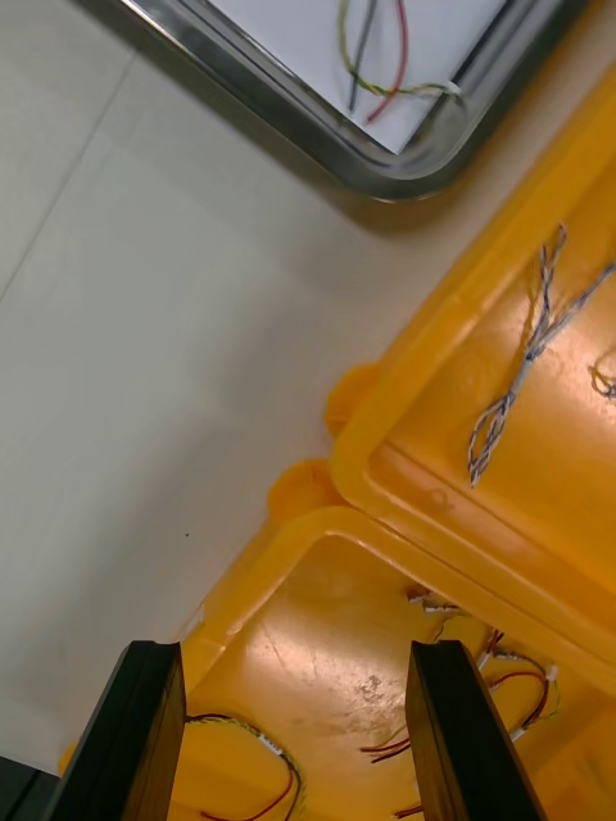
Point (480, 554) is 2.6 inches above the table.
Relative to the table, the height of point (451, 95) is 0.0 inches.
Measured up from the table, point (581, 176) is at 2.7 inches.
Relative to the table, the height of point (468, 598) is 2.7 inches.
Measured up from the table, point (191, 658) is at 2.6 inches.
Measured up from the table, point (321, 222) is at 0.0 inches.
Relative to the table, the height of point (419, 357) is 2.7 inches.
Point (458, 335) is 2.7 inches above the table.
